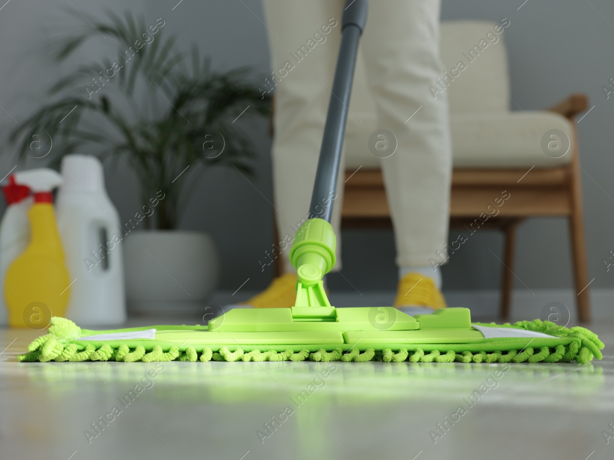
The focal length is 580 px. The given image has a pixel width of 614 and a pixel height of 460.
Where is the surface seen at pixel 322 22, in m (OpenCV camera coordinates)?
(0.03, -0.36, 1.01)

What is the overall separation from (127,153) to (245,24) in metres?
0.61

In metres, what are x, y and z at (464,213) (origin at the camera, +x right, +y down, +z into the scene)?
(0.38, -0.04, 1.40)

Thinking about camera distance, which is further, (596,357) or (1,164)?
(1,164)

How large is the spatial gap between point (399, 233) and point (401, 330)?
422 mm

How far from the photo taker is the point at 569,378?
425 mm

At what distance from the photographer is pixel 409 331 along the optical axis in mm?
558

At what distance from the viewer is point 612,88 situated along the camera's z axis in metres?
1.88

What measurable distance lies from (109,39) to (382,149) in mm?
1342

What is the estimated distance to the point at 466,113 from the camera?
1.82 metres

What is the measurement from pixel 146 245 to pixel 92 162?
1.24 ft

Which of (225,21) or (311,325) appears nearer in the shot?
(311,325)

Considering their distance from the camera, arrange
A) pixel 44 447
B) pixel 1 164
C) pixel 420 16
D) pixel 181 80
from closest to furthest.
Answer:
pixel 44 447 < pixel 420 16 < pixel 1 164 < pixel 181 80

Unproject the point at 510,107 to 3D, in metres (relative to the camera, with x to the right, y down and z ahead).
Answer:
(0.66, -0.40, 1.91)

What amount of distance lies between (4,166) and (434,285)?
3.77 ft

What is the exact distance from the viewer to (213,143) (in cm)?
176

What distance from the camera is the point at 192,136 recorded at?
5.62ft

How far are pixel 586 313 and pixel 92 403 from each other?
1326mm

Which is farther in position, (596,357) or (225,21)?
(225,21)

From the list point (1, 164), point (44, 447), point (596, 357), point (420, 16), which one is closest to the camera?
point (44, 447)

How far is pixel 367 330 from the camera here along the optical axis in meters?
0.57

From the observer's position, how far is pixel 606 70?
1.89 m

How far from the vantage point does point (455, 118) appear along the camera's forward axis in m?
1.42
